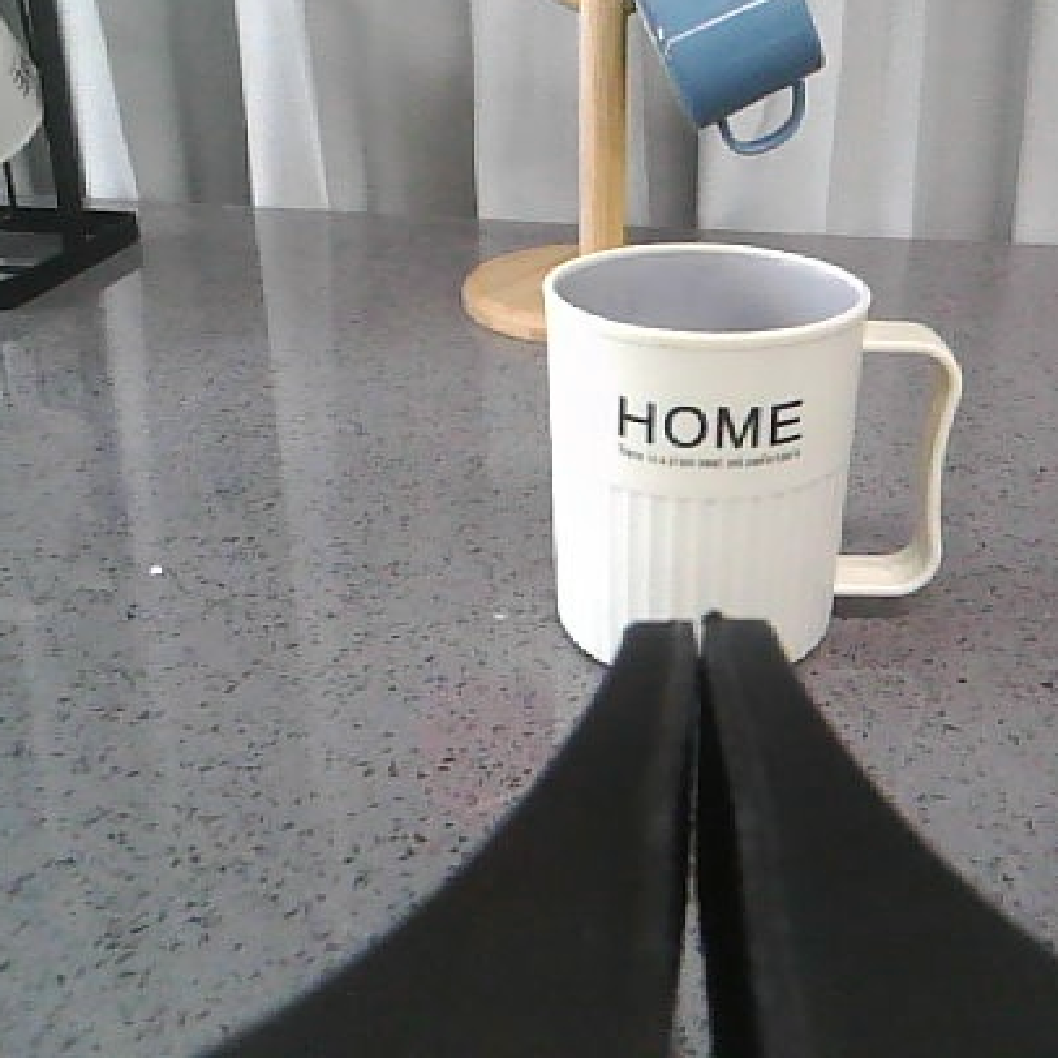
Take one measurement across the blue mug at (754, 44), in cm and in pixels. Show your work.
True span ≈ 6.6 cm
Edge pixels: (671, 79), (811, 21)
Span in the image = sqrt((811 - 671)^2 + (79 - 21)^2) = 152 px
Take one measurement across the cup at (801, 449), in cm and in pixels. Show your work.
True span ≈ 10.2 cm
Edge pixels: (553, 453), (944, 447)
Span in the image = sqrt((944 - 553)^2 + (453 - 447)^2) = 391 px
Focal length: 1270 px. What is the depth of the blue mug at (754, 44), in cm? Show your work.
Depth = focal length * true span / span in the image = 1270 * 6.6 / 152 = 55.1 cm
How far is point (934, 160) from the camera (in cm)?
73.6
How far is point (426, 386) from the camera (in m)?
0.511
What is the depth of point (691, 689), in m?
0.098
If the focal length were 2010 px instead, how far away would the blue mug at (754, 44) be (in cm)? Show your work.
Depth = focal length * true span / span in the image = 2010 * 6.6 / 152 = 87.3 cm
